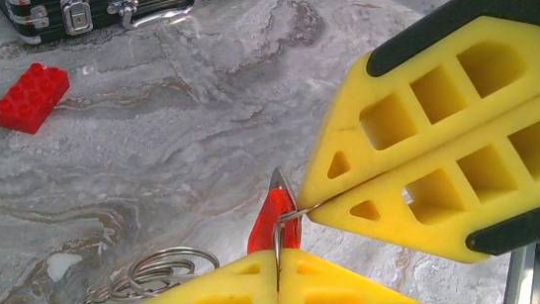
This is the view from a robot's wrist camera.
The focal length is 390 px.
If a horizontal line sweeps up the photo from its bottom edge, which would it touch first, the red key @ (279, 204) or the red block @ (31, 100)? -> the red key
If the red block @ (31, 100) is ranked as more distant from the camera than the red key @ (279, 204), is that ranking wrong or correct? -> correct
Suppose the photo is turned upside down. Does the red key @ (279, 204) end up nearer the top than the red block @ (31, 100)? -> yes
